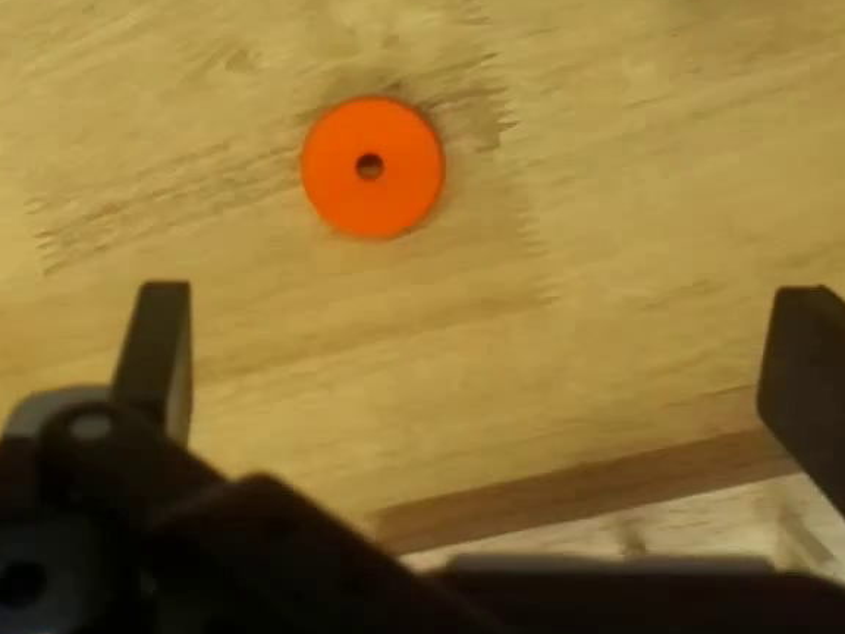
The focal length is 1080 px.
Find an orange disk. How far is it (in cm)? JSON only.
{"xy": [370, 148], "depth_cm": 28.0}
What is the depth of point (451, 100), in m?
0.287
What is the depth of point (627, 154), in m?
0.285
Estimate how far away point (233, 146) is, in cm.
29.3
